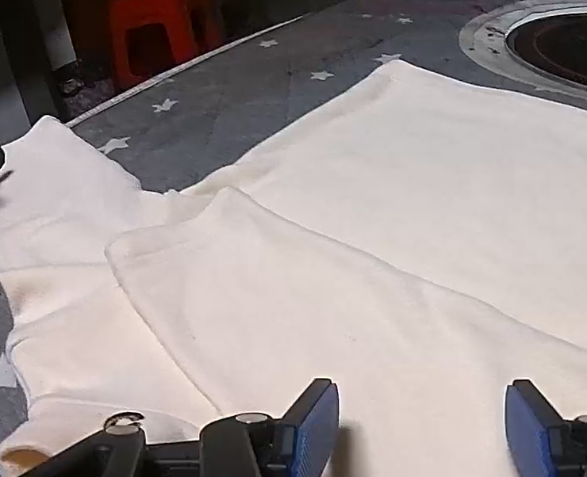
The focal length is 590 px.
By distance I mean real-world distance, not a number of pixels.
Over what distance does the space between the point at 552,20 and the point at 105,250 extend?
45.9cm

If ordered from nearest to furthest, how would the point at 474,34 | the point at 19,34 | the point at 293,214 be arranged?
the point at 293,214 → the point at 474,34 → the point at 19,34

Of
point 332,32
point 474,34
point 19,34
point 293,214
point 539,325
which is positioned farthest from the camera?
point 19,34

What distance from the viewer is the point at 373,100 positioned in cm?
37.0

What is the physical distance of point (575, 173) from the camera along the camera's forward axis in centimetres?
26.8

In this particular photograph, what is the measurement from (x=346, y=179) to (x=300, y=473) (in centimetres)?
21.5

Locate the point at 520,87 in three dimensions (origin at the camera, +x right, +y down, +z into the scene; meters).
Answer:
(0.154, -0.106, 0.377)

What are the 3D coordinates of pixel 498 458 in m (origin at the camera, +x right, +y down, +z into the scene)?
(0.057, 0.063, 0.153)

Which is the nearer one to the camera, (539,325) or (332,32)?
(539,325)

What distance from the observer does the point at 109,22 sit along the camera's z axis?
2.01 metres

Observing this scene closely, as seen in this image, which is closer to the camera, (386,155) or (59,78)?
(386,155)

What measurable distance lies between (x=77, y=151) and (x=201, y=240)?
0.17 m

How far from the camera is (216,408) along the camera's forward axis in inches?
7.63

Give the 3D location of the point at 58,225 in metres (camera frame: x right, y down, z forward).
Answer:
(-0.132, -0.008, 0.311)

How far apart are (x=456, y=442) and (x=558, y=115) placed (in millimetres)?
230

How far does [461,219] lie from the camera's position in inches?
10.06

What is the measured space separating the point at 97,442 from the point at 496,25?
20.23 inches

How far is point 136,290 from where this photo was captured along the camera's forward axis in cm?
24.4

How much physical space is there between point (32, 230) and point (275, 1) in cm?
335.2

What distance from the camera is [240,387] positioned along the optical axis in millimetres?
199

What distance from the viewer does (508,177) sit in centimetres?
27.6

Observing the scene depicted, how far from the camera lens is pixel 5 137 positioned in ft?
6.08

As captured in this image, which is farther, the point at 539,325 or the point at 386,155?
the point at 386,155
